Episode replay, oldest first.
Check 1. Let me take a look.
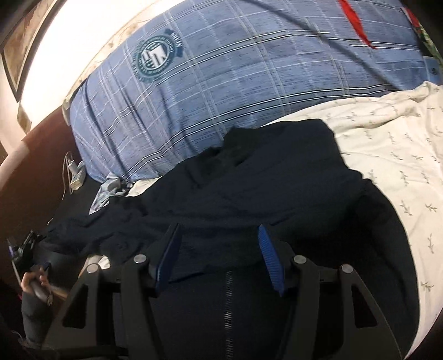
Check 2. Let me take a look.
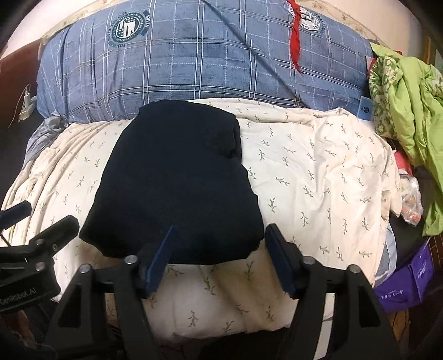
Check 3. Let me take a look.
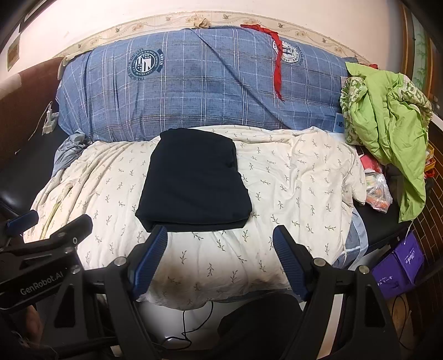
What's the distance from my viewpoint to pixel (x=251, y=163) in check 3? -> 48.2 cm
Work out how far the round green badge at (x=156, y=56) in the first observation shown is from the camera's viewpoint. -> 32.7 cm
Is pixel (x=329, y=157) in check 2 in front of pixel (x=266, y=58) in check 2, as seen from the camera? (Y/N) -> Y
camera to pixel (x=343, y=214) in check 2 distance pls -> 23.3 cm
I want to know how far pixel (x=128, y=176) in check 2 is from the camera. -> 21.1 cm
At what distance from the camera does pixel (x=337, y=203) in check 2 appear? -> 24.6 cm
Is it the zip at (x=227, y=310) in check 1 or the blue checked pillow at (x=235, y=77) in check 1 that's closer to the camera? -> the zip
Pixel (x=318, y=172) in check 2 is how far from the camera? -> 28.8 cm
